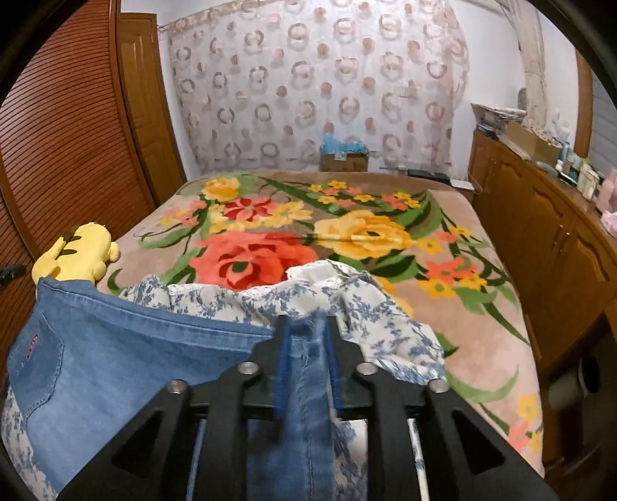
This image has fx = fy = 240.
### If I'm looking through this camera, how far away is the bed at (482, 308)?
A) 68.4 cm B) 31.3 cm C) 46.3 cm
C

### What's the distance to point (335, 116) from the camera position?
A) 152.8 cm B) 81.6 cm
A

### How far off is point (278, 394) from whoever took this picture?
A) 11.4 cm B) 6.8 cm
B

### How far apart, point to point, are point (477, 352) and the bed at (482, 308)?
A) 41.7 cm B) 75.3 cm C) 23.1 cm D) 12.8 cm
D

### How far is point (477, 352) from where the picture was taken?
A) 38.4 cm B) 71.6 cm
A

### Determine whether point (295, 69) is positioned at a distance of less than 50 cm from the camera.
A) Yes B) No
B

